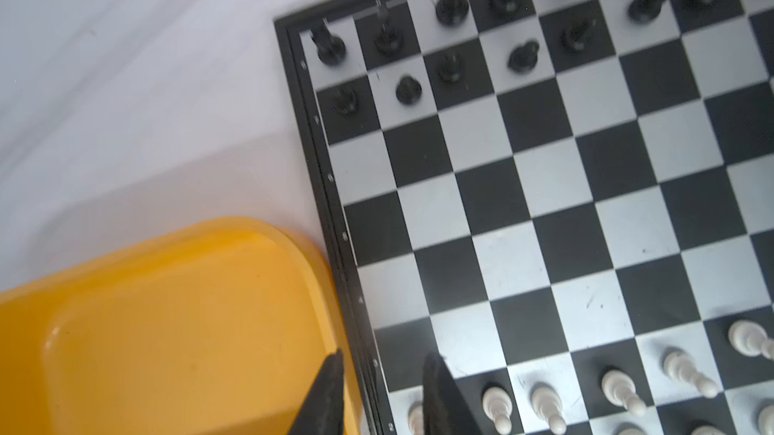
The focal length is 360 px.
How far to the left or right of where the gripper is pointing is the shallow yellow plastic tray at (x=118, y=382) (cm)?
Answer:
18.7 cm left
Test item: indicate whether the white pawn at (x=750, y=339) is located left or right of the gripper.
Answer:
right
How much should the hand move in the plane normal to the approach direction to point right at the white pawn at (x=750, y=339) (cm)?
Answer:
19.0 cm right, then 6.8 cm down
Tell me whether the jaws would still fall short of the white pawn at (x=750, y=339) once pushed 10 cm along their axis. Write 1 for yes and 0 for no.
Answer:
0
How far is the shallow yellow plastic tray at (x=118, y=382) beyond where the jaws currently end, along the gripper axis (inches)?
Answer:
roughly 4.3 in
